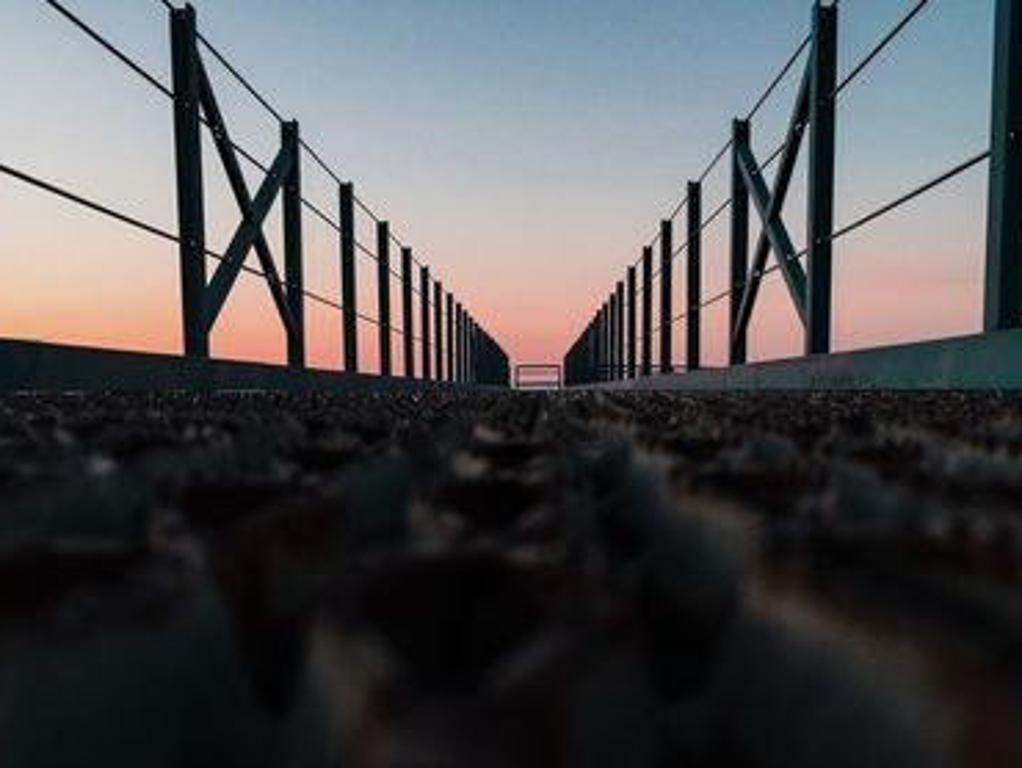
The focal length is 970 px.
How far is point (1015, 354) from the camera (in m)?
1.780
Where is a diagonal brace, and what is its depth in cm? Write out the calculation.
Pixel: (777, 200)
Edge pixels: (744, 327), (807, 67)
Apparent size = sqrt((807 - 744)^2 + (327 - 67)^2) = 268 px
Actual size ≈ 88.7 cm
Depth = focal length * actual size / apparent size = 970 * 88.7 / 268 = 321.0 cm
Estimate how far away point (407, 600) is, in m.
0.658
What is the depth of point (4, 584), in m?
0.667
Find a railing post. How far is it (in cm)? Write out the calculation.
Pixel: (294, 250)
Edge pixels: (291, 122), (296, 368)
Apparent size = sqrt((296 - 291)^2 + (368 - 122)^2) = 246 px
Actual size ≈ 101.6 cm
Depth = focal length * actual size / apparent size = 970 * 101.6 / 246 = 400.6 cm
